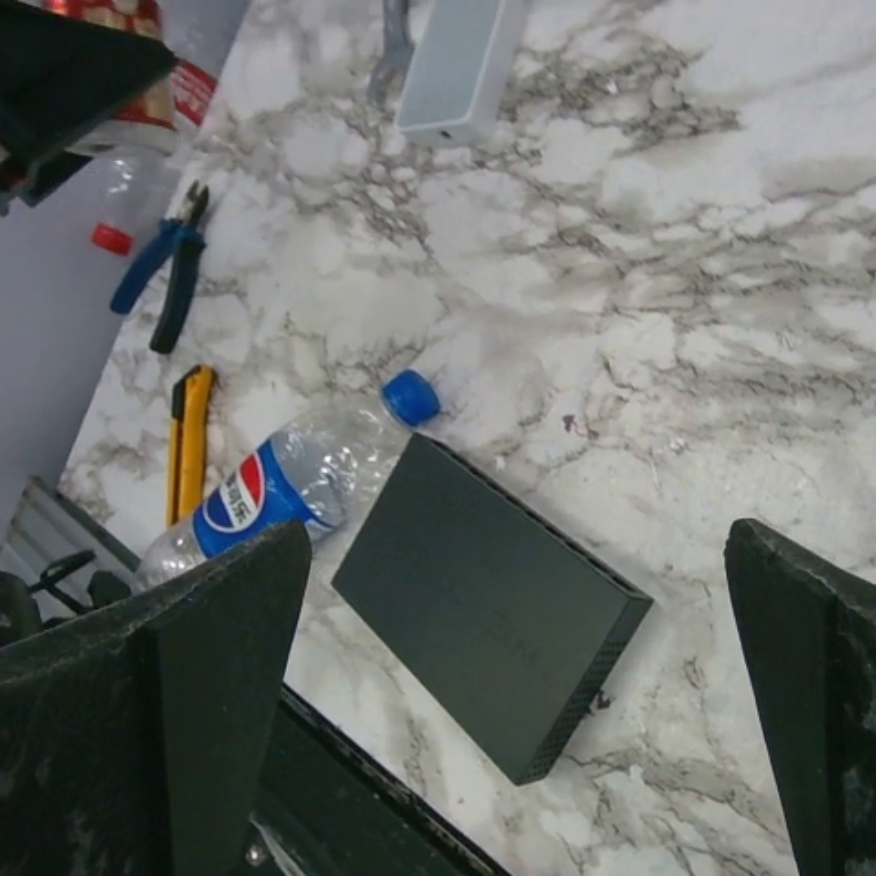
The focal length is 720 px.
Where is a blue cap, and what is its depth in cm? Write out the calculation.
Pixel: (409, 393)
Endpoints: (396, 376), (425, 420)
Apparent size = sqrt((425 - 396)^2 + (420 - 376)^2) = 53 px
True size: about 3.0 cm
Distance from the camera = focal length * true size / apparent size = 720 * 3.0 / 53 = 40.8 cm
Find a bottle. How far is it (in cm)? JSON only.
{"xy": [320, 469], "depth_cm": 42.1}
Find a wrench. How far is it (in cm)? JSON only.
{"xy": [393, 64], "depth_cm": 51.8}
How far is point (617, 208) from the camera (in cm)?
38.3
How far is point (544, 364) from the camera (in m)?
0.386
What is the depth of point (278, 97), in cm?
60.3
